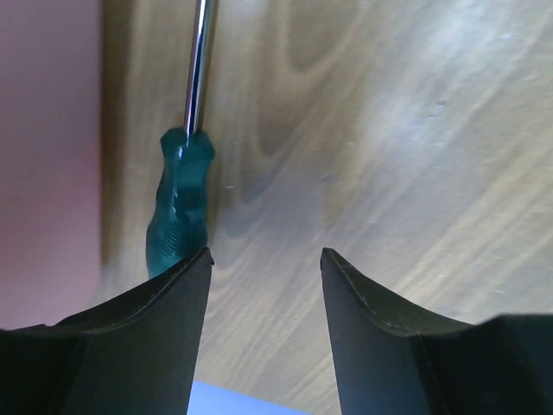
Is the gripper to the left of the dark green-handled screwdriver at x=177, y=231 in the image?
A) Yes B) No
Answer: B
